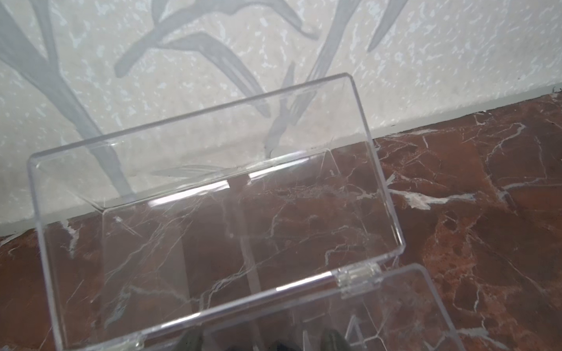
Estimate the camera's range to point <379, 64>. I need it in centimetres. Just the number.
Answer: 34.4
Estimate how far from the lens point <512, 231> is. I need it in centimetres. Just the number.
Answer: 25.1
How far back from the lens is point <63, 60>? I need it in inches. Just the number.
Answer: 9.6
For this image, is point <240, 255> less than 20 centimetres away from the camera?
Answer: no
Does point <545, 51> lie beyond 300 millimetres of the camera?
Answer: yes
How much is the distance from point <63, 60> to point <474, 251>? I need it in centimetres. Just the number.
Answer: 41.1
